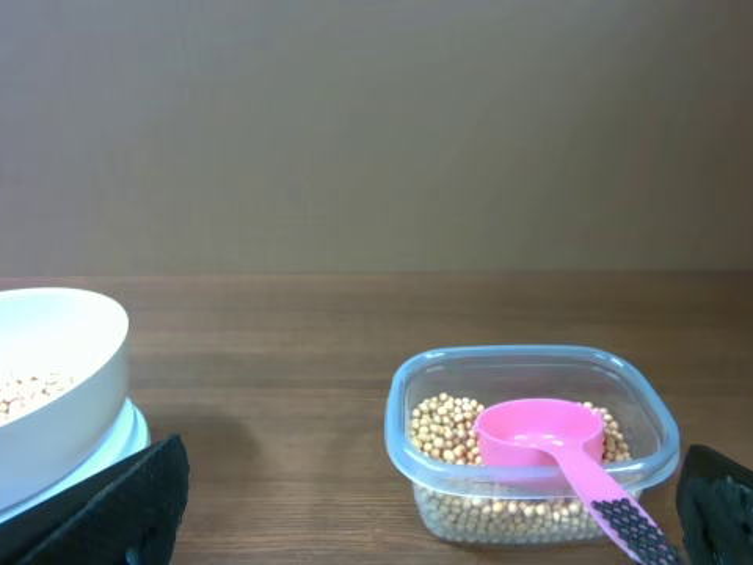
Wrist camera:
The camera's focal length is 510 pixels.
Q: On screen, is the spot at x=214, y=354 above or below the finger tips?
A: In the shot, the spot at x=214, y=354 is above the finger tips.
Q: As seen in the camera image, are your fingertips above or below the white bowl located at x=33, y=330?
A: In the camera image, the fingertips are below the white bowl located at x=33, y=330.
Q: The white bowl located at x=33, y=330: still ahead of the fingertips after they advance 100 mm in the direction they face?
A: yes
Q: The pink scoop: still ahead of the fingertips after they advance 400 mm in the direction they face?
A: no
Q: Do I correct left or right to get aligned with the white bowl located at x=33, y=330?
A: Measured against the claw, the white bowl located at x=33, y=330 lies left.
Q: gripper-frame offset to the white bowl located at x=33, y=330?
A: The fingertips will meet the white bowl located at x=33, y=330 after a gripper-frame move of 278 mm to the left, 104 mm down and 228 mm forward.
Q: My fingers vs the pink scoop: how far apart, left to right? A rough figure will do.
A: Centering the tool tip on the pink scoop calls for a sideways translation of 64 mm to the right.
